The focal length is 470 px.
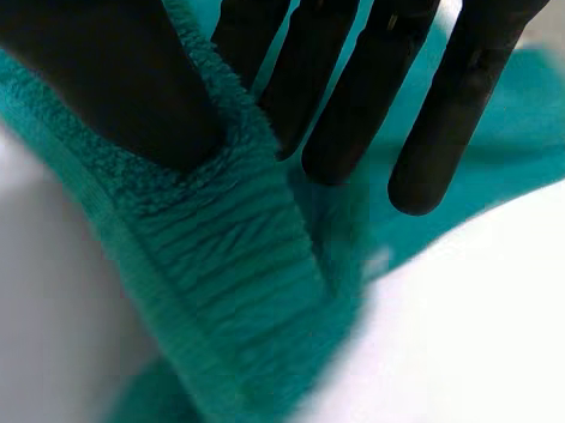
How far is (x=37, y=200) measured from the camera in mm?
125

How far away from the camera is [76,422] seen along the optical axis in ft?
0.36

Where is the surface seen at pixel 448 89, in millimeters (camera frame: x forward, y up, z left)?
(118, 30, -41)

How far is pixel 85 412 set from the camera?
11.2cm

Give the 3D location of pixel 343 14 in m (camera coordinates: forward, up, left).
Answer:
(0.128, 0.054, -0.017)

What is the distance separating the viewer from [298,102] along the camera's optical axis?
5.20 inches

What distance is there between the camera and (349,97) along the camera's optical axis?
0.13m

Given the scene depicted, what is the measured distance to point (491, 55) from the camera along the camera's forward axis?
114mm

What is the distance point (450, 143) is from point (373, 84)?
0.03 m

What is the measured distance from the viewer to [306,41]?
0.13 metres

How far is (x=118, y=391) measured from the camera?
11.8 centimetres

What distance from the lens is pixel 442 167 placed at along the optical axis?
4.79 inches

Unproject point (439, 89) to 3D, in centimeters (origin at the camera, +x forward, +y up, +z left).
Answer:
(11.9, 3.1, -4.0)
